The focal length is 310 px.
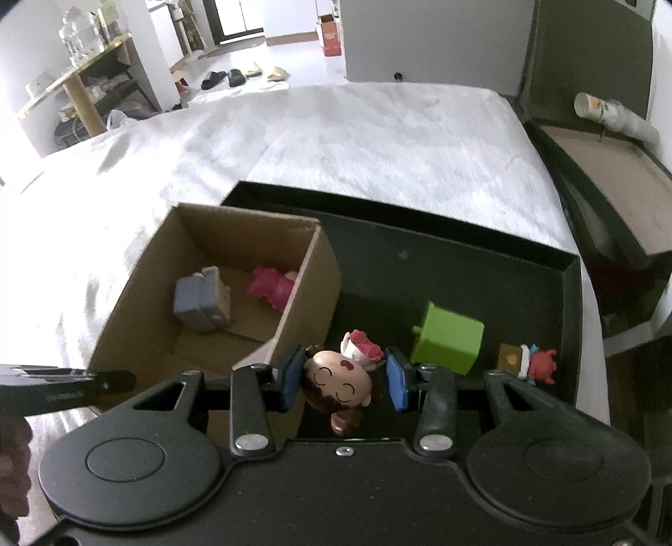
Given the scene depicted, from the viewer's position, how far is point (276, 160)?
1.337 feet

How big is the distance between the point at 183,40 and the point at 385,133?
109.58 inches

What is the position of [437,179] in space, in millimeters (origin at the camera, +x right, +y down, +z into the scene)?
(110, -120, 352)

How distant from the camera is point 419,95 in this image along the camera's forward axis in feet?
1.523

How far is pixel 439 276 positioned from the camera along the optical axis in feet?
0.909

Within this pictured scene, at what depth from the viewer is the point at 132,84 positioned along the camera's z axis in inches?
41.39

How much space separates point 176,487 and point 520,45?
1.619 m

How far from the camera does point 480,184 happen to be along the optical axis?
0.339m

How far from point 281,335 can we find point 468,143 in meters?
0.366

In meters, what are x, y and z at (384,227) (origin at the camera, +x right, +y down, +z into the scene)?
(0.040, -0.052, 0.310)

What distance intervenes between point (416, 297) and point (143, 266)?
0.231m

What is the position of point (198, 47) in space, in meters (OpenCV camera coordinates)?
(-1.340, -2.125, 2.044)

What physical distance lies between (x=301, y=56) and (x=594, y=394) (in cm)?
218.3

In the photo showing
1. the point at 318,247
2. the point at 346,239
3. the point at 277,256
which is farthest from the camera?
the point at 346,239

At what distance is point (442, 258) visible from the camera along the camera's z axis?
286mm

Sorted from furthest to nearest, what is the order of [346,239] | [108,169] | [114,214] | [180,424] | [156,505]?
[108,169], [114,214], [346,239], [180,424], [156,505]

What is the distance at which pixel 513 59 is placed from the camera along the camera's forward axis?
1.006m

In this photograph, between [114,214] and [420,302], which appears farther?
[114,214]

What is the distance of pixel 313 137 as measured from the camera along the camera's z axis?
42.7cm

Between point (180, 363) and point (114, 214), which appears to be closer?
point (180, 363)

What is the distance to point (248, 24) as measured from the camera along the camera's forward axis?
2.007 metres

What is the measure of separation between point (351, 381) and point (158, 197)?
17.22 inches

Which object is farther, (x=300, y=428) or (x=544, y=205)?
(x=544, y=205)
